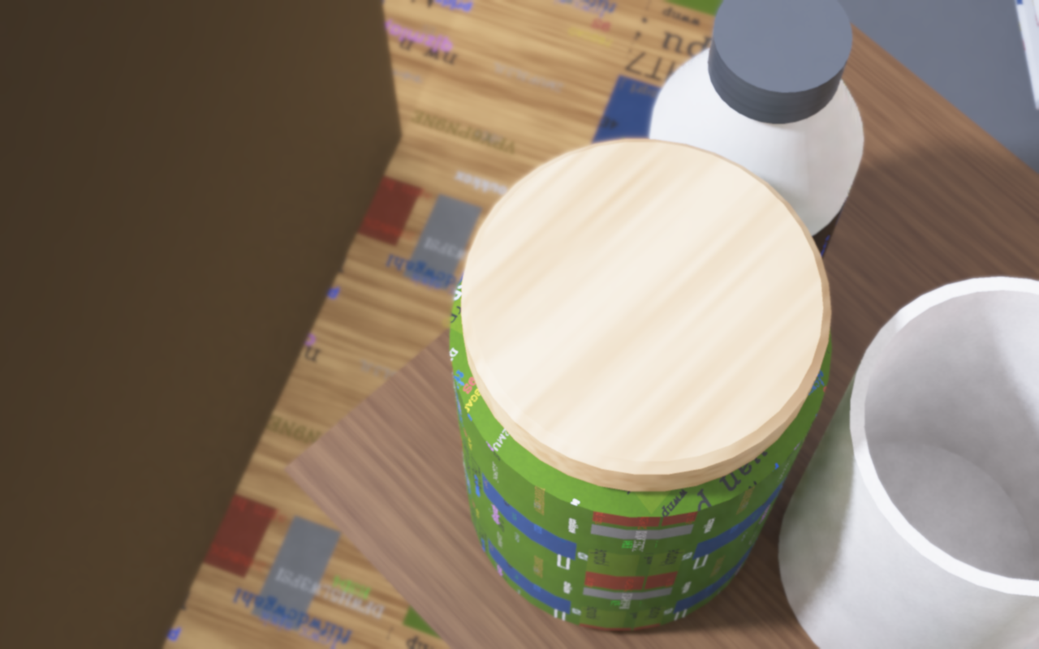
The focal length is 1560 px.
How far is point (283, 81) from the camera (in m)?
1.08
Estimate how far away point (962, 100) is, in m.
0.49
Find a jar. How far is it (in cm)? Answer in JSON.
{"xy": [635, 376], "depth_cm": 31.0}
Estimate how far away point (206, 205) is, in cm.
101.9
